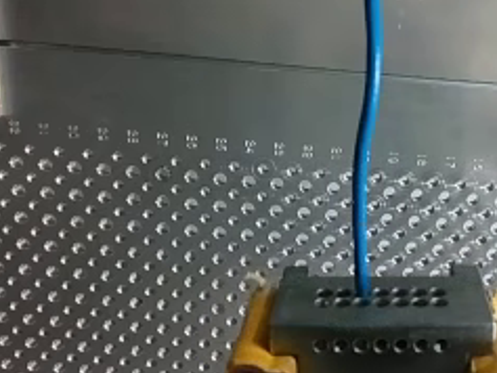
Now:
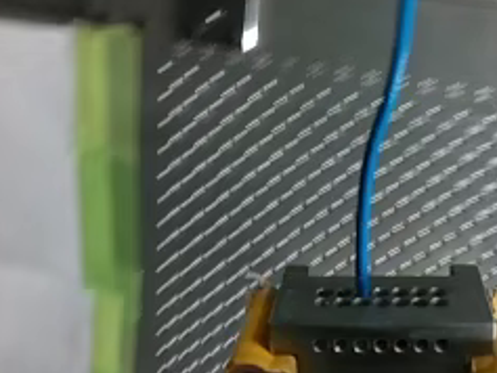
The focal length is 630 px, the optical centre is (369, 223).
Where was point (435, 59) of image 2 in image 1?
[200, 113]
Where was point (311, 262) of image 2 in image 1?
[101, 329]
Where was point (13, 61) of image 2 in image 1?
out of view
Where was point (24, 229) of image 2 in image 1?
out of view
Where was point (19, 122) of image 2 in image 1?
out of view
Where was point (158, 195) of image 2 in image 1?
out of view
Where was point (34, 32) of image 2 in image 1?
out of view
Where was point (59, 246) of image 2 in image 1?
out of view
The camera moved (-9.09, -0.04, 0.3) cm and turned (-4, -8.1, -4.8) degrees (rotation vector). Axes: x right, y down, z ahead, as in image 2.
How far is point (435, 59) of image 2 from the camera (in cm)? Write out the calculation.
In image 1: (200, 113)
Lens distortion: small
Corrected for the turn = (200, 113) rotated by (4, 8.1, 4.8) degrees = (302, 61)
Disparity in x = 302 - 435 = -133 px
Pixels from centre = 302 - 369 = -67 px
Depth = (focal length * move right - pixels from centre * move ahead) / disparity = (630 * (-9.09) - (-67) * 0.3) / (-133) = (-5726.7 - (-20.1)) / (-133) = -5706.6 / (-133) = 42.9 cm
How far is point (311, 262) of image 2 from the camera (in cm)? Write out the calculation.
In image 1: (101, 329)
Lens distortion: small
Corrected for the turn = (101, 329) rotated by (4, 8.1, 4.8) degrees = (197, 262)
Disparity in x = 197 - 311 = -114 px
Pixels from centre = 197 - 369 = -172 px
Depth = (focal length * move right - pixels from centre * move ahead) / disparity = (630 * (-9.09) - (-172) * 0.3) / (-114) = (-5726.7 - (-51.6)) / (-114) = -5675.1 / (-114) = 49.8 cm
